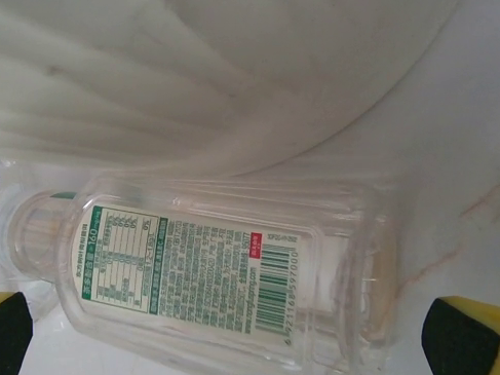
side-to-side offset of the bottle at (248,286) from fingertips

0.5 cm to the right

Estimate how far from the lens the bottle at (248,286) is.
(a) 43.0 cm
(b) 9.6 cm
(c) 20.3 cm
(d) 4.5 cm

b

